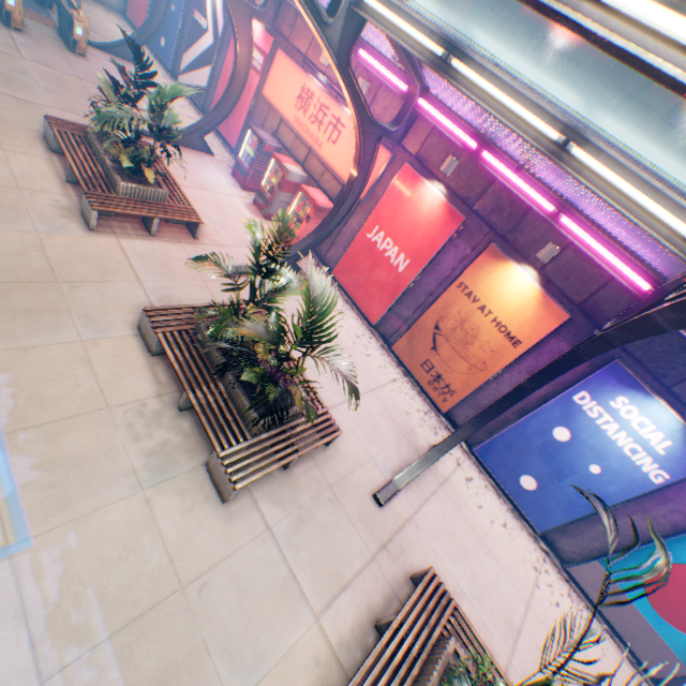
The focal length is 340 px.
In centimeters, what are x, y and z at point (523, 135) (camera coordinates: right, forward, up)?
(254, 482, 291)

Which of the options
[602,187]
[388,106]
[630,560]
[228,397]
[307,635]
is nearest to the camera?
[602,187]

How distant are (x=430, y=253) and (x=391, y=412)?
4707mm

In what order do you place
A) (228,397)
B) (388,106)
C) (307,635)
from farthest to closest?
(388,106) > (228,397) > (307,635)

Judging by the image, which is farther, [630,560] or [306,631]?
[630,560]

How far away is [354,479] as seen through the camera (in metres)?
7.43

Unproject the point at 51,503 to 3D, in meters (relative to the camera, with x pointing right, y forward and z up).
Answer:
(-3.88, 4.57, -2.14)

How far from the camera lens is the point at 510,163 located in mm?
7562

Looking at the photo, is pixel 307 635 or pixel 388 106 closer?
pixel 307 635

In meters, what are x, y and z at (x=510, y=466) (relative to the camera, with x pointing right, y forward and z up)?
(4.60, 9.40, -3.39)

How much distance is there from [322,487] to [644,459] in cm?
707

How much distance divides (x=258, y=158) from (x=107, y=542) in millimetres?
12697

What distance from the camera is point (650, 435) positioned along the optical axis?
7.40m

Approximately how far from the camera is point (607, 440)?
790 centimetres

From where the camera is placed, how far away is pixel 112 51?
603 inches

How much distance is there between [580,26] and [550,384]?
8115 millimetres

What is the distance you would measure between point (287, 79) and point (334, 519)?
14.2 meters

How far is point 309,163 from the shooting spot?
12.6 meters

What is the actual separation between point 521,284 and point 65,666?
10.2m

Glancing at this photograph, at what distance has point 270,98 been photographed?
13016 mm

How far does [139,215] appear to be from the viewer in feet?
27.6

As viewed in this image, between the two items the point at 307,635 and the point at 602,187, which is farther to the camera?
the point at 307,635

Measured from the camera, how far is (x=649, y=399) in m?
7.32
